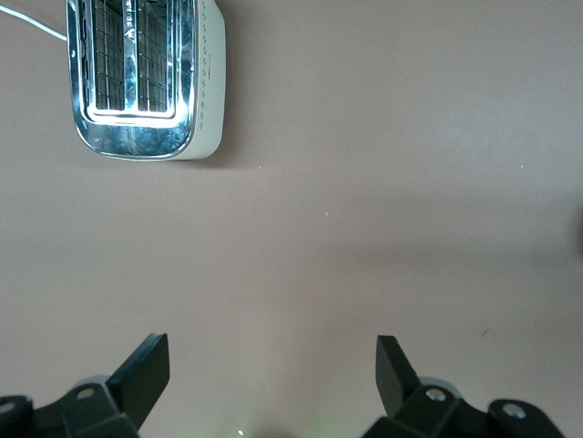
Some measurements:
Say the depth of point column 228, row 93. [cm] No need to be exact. 59 cm
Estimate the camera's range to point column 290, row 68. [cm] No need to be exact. 58 cm
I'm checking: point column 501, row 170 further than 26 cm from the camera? yes
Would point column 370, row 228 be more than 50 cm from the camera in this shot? yes
